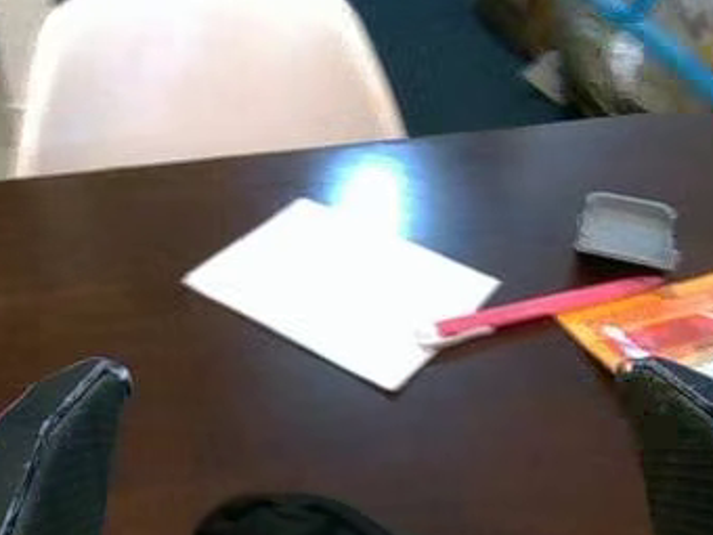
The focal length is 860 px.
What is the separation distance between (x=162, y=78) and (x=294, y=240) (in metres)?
0.267

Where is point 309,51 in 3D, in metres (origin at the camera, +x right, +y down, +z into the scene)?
(-0.043, -0.188, 0.744)

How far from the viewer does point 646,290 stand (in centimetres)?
46.9

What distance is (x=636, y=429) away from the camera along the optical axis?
10.8 cm

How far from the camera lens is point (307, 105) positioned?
2.413ft

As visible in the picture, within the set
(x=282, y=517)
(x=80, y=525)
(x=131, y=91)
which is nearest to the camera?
(x=80, y=525)

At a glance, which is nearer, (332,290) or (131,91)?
(332,290)

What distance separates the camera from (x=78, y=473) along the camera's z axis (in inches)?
3.45

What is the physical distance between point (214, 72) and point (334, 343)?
0.364 m

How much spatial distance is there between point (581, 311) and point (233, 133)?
0.370 metres

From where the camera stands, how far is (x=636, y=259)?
1.557ft

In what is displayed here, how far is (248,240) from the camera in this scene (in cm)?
52.7

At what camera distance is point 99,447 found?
96 mm

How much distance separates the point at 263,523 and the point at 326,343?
0.178 meters

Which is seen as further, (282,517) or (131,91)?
(131,91)

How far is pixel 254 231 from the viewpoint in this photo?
0.536 meters

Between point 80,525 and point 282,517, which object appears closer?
point 80,525

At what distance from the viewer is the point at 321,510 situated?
27.4 centimetres

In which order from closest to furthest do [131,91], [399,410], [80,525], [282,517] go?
[80,525], [282,517], [399,410], [131,91]

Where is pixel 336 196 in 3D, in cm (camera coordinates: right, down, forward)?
(-1.5, -4.8, 57.5)

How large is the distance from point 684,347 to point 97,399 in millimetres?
377

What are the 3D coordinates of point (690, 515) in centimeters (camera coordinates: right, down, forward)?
(3.6, 2.7, 9.3)

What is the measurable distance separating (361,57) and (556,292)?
1.154ft
